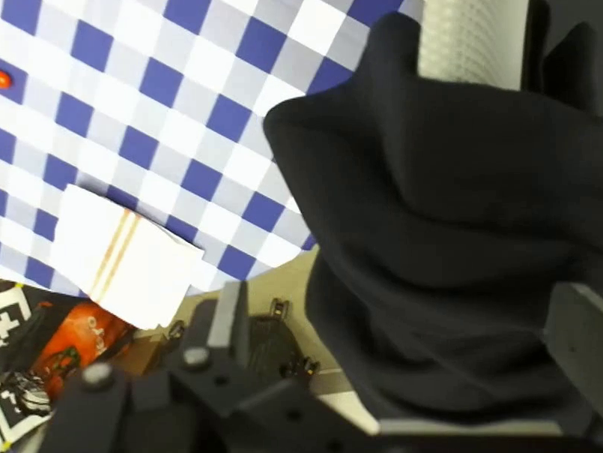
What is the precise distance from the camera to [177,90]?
23.61 inches

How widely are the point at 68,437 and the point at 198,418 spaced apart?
0.027 m

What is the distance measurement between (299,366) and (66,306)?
0.794 metres

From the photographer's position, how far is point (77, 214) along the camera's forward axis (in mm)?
713

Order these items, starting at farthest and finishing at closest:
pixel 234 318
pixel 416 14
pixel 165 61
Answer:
pixel 165 61
pixel 416 14
pixel 234 318

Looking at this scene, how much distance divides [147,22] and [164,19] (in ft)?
0.062

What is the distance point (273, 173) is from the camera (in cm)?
63.5

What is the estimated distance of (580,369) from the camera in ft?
0.472

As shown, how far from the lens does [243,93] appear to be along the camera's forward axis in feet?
1.927

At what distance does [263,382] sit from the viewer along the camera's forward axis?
0.103 m

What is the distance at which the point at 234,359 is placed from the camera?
12.3 centimetres

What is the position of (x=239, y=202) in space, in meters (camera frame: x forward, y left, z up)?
(0.665, 0.075, 0.028)

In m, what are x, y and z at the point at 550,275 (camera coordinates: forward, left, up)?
(0.211, -0.095, -0.019)

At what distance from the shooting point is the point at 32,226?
74.3 centimetres

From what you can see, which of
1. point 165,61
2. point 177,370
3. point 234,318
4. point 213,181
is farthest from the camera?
point 213,181

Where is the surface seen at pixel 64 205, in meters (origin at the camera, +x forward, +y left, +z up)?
(0.711, 0.309, 0.027)

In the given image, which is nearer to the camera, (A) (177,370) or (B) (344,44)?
(A) (177,370)

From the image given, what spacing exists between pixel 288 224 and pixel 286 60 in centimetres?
19.8

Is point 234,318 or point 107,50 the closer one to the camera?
point 234,318

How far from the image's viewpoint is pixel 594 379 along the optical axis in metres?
0.138

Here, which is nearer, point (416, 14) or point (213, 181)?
point (416, 14)

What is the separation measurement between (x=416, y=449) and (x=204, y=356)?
1.89 inches

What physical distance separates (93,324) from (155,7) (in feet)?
4.778
